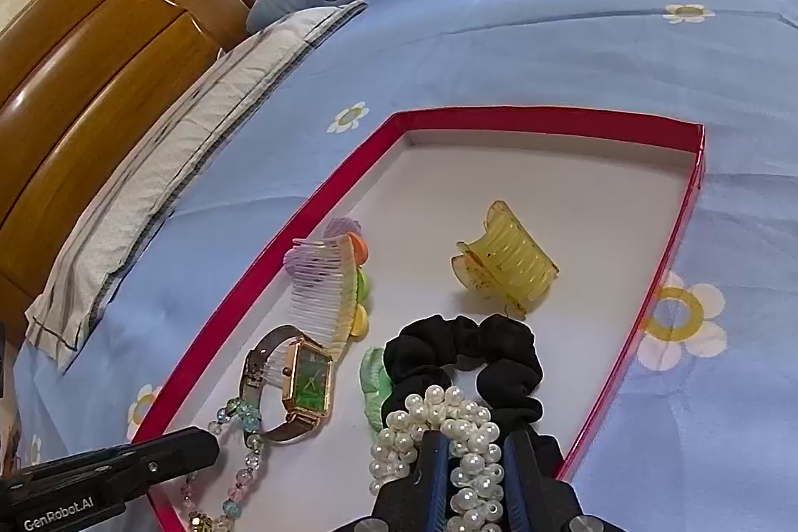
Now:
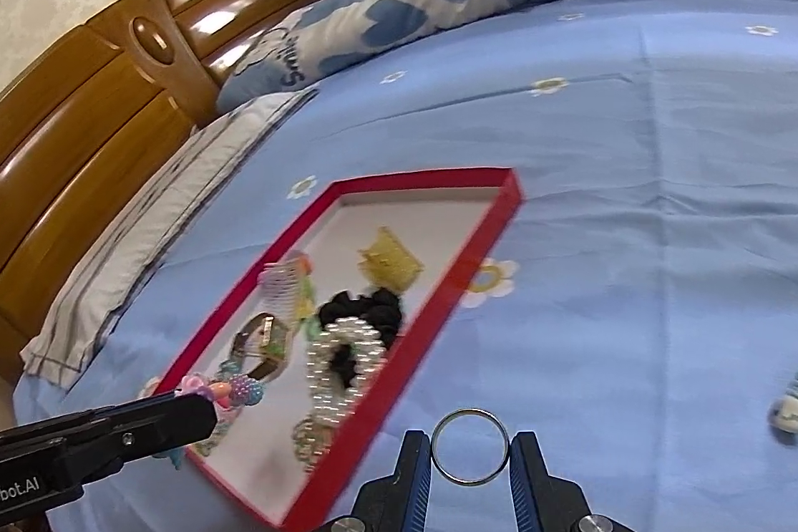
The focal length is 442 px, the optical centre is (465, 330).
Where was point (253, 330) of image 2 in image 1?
[276, 346]
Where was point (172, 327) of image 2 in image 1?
[176, 307]
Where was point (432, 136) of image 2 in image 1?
[535, 58]
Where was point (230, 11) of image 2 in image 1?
out of view
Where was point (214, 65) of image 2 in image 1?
out of view
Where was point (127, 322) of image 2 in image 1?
[126, 290]
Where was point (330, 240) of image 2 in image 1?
[391, 197]
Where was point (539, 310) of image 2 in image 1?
[775, 396]
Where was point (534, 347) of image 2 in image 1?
[772, 471]
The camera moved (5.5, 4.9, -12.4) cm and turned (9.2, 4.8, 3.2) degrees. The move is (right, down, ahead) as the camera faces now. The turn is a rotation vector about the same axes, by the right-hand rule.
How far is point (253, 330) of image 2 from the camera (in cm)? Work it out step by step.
Match in image 1: (276, 346)
Lens distortion: too large to triangulate
Depth by eye ≈ 32.9 cm
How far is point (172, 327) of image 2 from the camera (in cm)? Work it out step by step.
Match in image 1: (176, 307)
Lens distortion: too large to triangulate
Depth by eye ≈ 41.9 cm
